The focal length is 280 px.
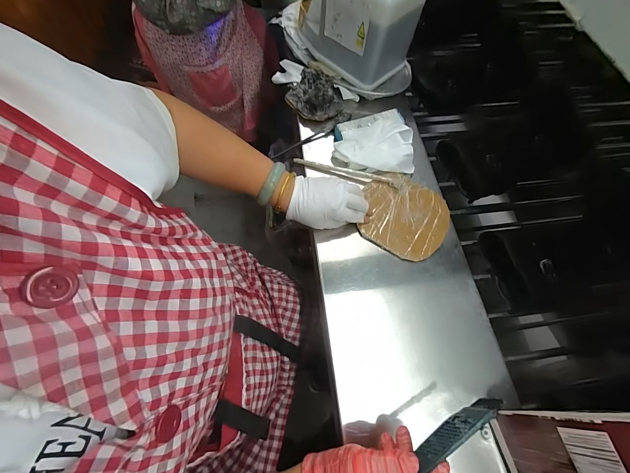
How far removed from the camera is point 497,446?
0.343 metres

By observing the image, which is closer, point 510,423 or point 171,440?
point 171,440

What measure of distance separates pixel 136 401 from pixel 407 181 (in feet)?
1.534

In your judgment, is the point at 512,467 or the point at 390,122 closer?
the point at 512,467

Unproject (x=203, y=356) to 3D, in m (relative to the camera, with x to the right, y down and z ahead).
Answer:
(-0.097, 0.104, 0.240)

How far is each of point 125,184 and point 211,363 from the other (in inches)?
6.74

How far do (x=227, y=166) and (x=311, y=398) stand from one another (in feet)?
2.672

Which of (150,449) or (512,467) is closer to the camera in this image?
(150,449)

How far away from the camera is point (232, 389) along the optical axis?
0.354m

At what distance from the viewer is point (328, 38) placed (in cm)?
56.3

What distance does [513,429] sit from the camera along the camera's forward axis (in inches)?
12.68

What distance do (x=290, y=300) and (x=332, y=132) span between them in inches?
13.32

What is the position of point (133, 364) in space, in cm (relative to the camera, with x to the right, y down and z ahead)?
(-12.2, 8.6, 18.7)

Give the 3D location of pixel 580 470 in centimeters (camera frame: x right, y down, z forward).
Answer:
(24.5, 21.7, 25.6)

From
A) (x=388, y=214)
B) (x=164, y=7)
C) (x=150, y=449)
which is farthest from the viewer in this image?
(x=164, y=7)

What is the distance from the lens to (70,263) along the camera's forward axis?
6.36 inches

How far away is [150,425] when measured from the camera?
0.197 metres

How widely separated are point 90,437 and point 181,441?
0.064 metres

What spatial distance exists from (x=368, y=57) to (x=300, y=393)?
94.6cm

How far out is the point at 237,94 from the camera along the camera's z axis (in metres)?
0.965

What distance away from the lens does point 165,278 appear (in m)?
0.199

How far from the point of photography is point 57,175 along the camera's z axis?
14.2 centimetres

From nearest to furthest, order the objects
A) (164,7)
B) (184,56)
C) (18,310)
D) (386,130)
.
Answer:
(18,310) → (386,130) → (164,7) → (184,56)
